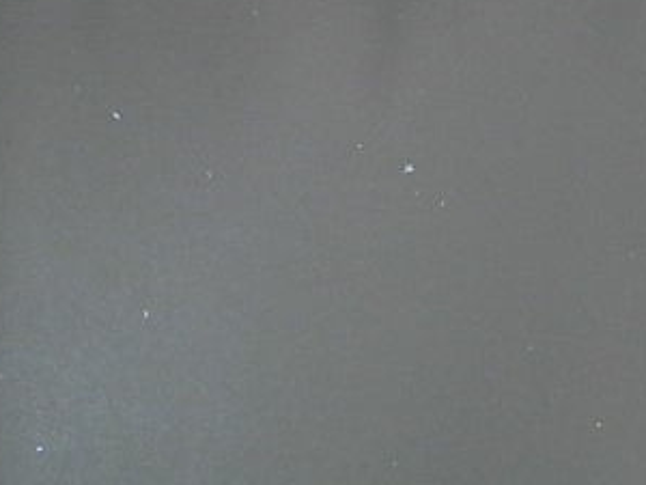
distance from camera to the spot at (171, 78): 13.0 in
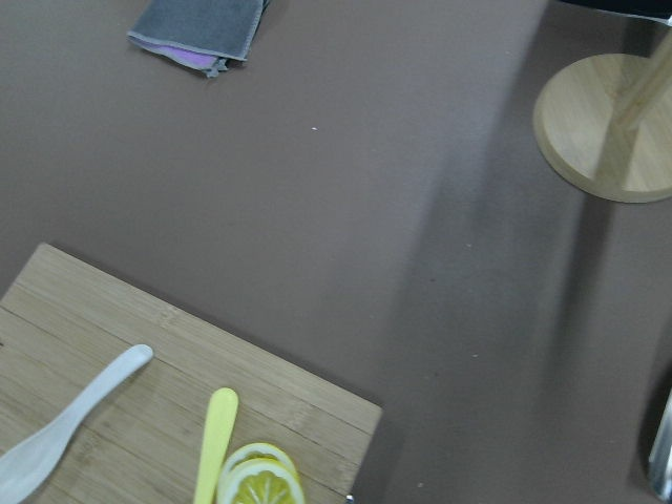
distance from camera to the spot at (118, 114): 19.6 in
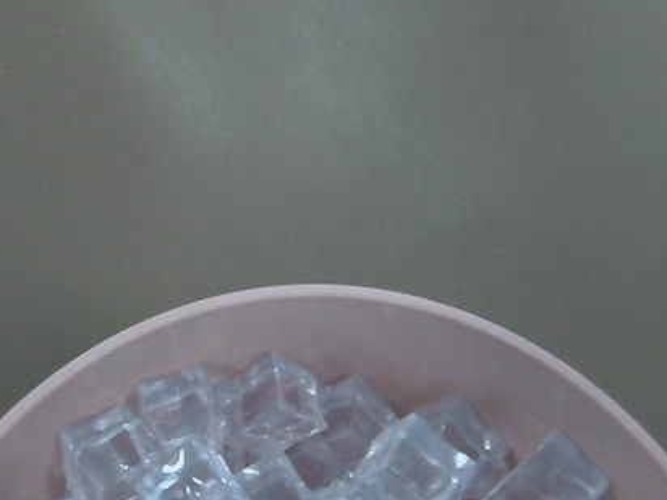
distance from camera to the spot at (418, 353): 8.2 in
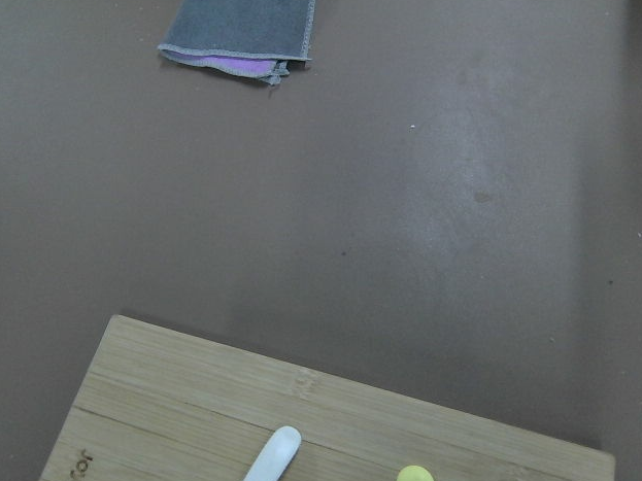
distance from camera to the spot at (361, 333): 13.0 in
